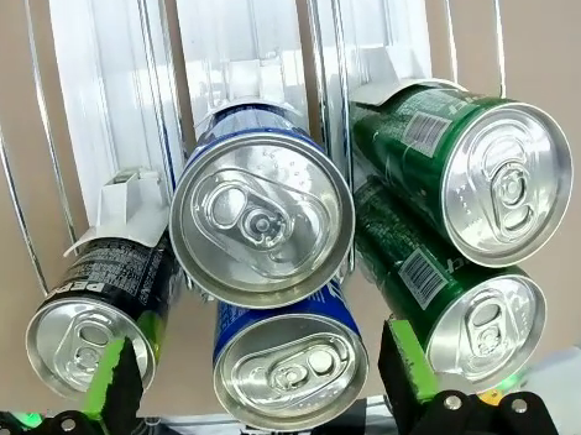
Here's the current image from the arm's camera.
the can at pixel x=289, y=365 distance to camera: 13.9 cm
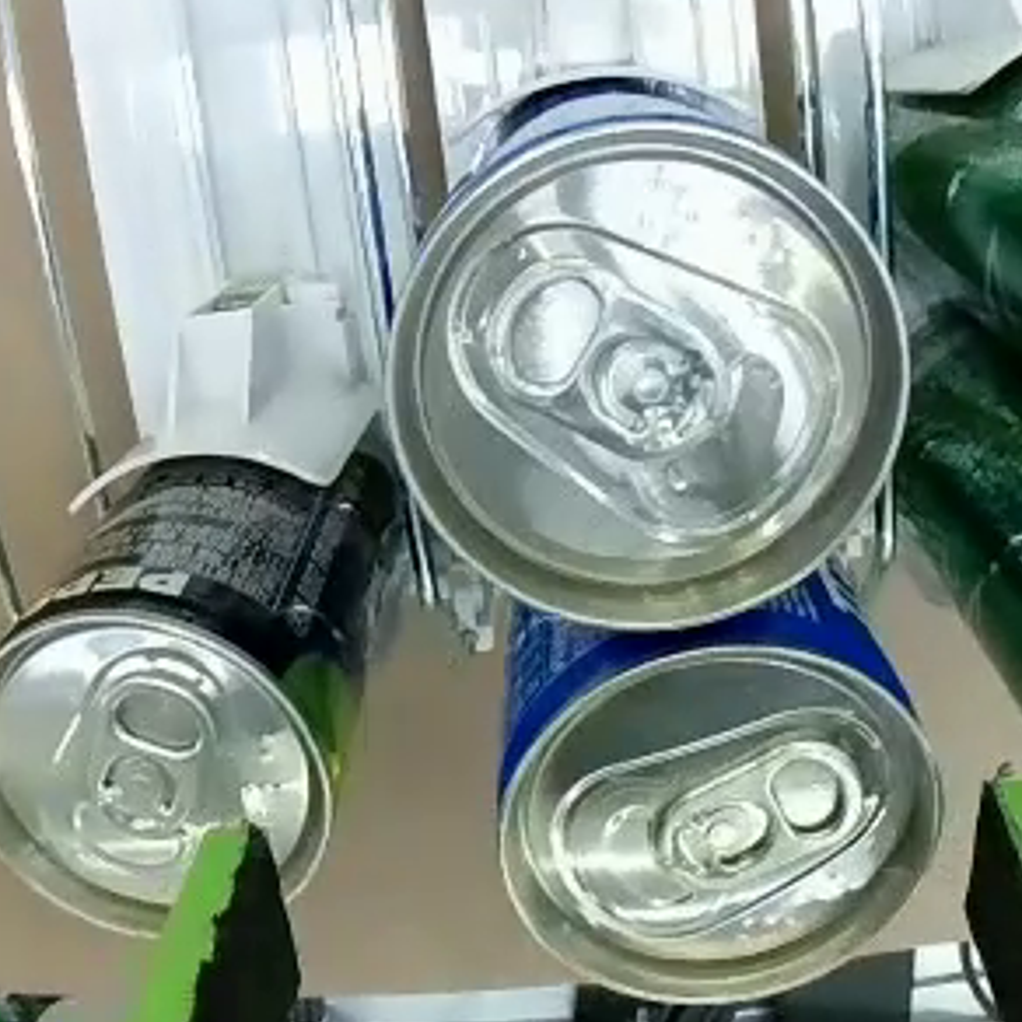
the can at pixel x=645, y=386 distance to camera: 12.4 cm
